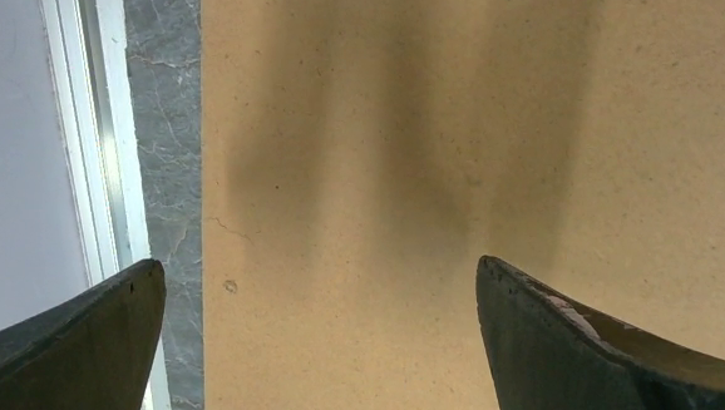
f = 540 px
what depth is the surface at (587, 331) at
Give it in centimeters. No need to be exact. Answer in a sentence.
The surface at (587, 331) has a depth from the camera of 9 centimeters.
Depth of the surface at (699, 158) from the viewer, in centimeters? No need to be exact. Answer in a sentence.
In camera coordinates, the surface at (699, 158) has a depth of 14 centimeters.
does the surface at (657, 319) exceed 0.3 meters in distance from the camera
no
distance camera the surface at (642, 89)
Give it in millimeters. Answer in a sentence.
The surface at (642, 89) has a depth from the camera of 135 millimeters.
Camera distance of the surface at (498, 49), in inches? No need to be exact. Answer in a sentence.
Relative to the camera, the surface at (498, 49) sits at a depth of 6 inches.
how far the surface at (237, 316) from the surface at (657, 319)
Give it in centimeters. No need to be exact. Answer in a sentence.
The Euclidean distance from the surface at (237, 316) to the surface at (657, 319) measures 14 centimeters.
